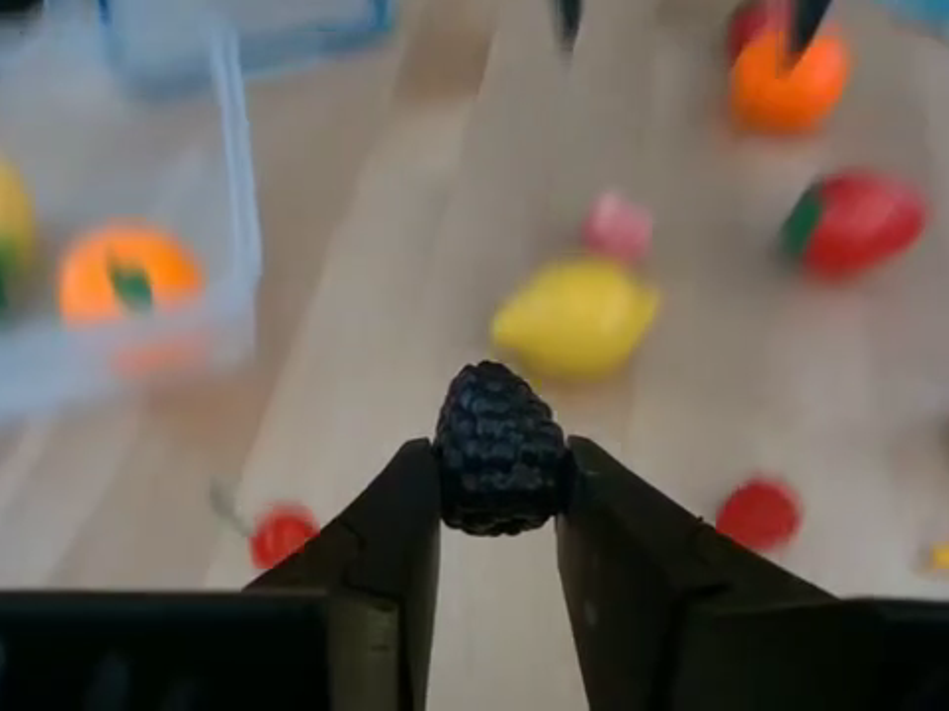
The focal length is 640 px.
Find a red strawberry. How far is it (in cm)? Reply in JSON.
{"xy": [859, 216], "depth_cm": 25.3}
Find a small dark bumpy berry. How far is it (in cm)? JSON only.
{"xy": [499, 435], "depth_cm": 9.8}
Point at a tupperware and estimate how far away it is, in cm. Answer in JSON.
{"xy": [125, 157], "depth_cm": 33.0}
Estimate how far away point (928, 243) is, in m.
0.293
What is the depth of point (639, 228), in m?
0.273
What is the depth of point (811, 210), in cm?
26.3
